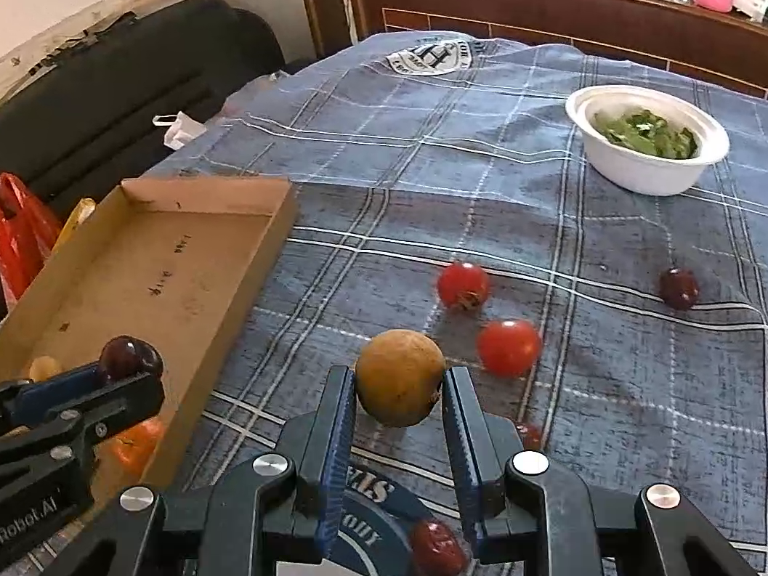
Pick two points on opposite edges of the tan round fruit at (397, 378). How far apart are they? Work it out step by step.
Actual size ≈ 2.7 cm
Opposite edges: (388, 426), (407, 329)
Apparent size = √((407 - 388)² + (426 - 329)²) = 99 px
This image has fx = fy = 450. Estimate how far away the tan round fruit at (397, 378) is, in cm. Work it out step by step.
Depth = focal length × actual size / apparent size = 450 × 2.7 / 99 = 12.3 cm
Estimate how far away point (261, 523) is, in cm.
6.3
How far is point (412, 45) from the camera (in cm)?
62.0
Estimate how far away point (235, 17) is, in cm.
115.3
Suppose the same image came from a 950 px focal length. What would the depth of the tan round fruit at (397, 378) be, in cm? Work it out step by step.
Depth = focal length × actual size / apparent size = 950 × 2.7 / 99 = 25.9 cm
